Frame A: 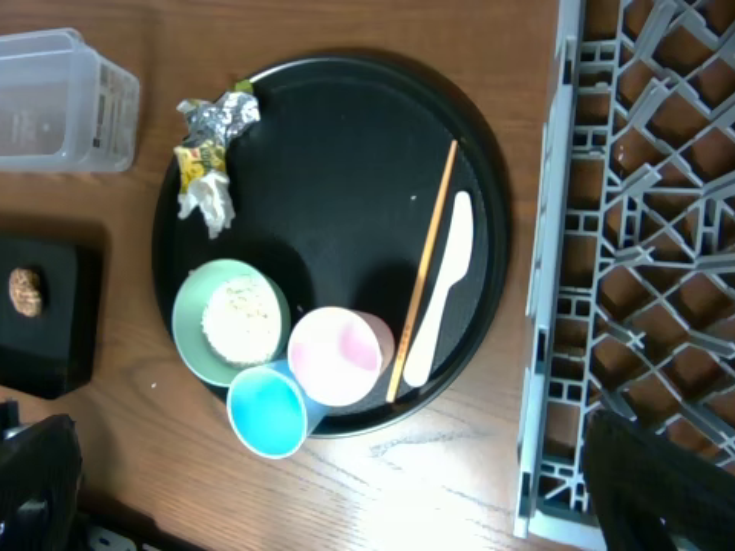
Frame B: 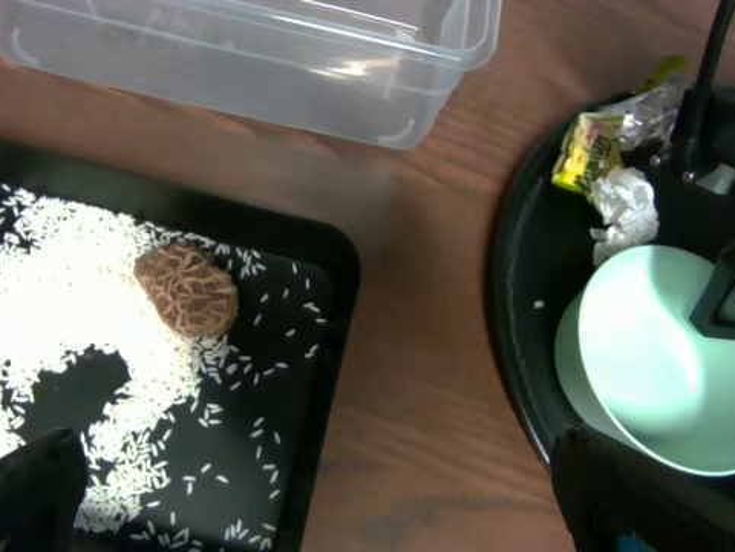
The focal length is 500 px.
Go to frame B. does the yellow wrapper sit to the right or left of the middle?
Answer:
right
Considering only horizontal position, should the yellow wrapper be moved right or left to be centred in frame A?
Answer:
right
